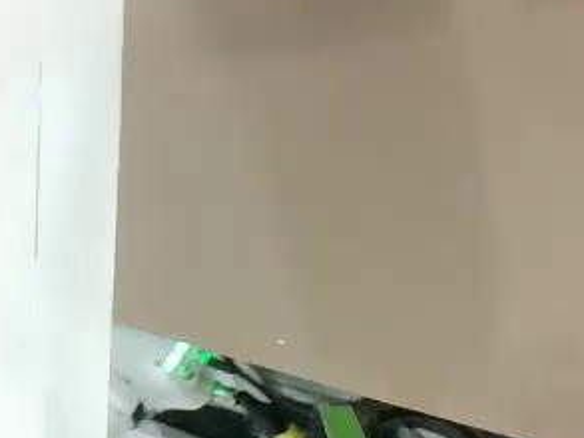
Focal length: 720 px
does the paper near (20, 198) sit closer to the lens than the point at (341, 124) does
yes

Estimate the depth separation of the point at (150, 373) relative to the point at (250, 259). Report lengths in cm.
about 32.2 centimeters

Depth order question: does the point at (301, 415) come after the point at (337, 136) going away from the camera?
yes

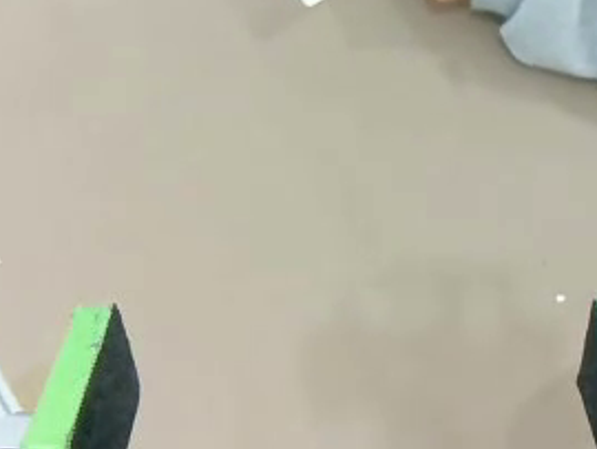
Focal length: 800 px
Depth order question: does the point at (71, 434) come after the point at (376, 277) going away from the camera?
no

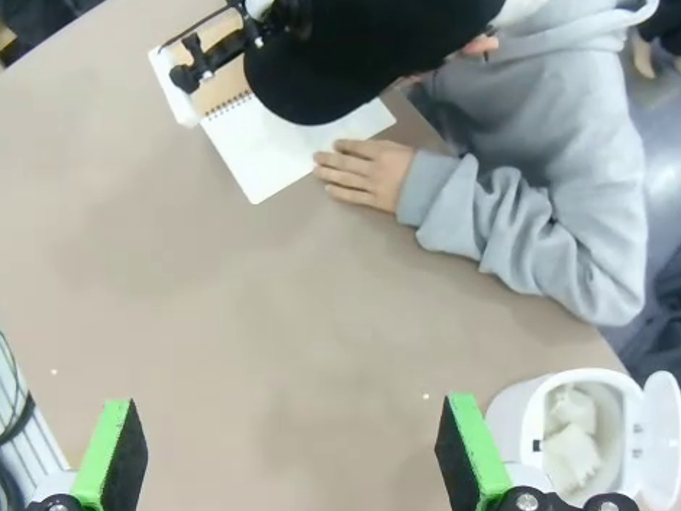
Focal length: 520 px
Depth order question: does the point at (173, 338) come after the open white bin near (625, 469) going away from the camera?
yes

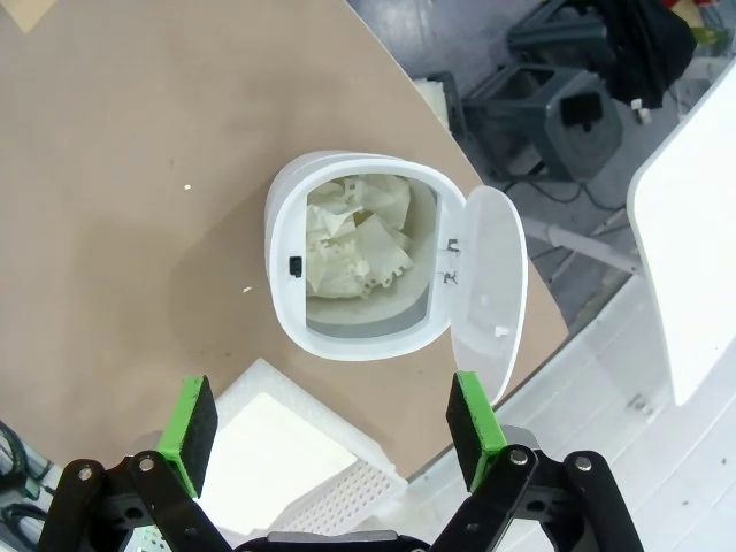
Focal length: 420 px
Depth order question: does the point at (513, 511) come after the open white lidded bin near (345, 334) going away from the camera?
no

